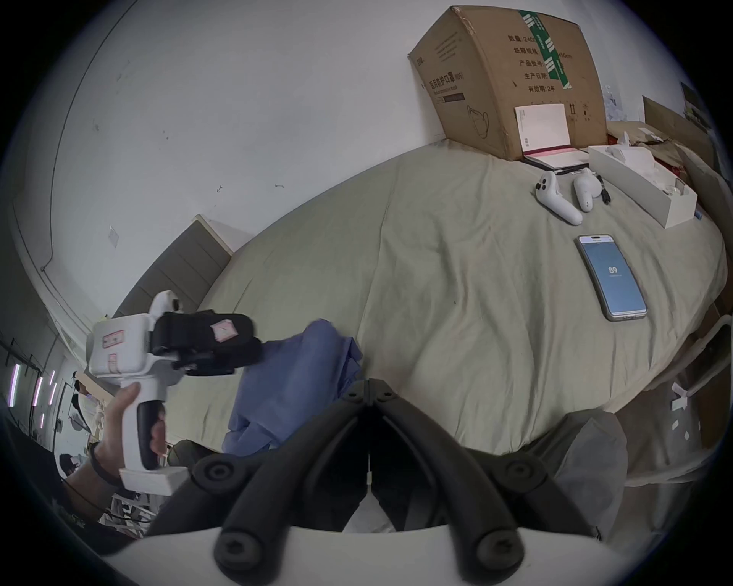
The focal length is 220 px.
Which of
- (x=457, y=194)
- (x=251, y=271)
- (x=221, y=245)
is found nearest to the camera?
(x=457, y=194)

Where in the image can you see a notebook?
[552,158]

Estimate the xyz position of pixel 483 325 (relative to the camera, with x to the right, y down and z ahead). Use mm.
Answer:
(136, 38, 227)

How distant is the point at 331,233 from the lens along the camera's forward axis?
59.7 cm

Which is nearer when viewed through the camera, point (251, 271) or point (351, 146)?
point (251, 271)

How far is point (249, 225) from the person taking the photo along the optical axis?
120.8 cm

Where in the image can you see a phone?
(611,278)

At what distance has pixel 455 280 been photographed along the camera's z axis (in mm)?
289

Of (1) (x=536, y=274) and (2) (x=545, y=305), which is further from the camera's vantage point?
(1) (x=536, y=274)

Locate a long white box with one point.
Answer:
[642,186]

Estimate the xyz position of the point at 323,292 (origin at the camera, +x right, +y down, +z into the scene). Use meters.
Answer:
(-0.083, -0.002, 0.419)

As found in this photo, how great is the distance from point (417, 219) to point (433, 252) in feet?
0.419

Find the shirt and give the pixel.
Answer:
[294,381]

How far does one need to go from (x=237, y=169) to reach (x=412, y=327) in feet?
4.227

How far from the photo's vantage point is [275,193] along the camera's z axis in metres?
1.090

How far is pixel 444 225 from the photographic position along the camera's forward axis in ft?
1.261

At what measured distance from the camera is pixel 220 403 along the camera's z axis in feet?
1.126

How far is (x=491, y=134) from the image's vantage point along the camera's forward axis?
48.6 cm

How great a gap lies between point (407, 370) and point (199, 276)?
127.0cm

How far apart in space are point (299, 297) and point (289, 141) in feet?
3.103

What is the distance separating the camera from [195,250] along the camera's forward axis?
101.1 cm
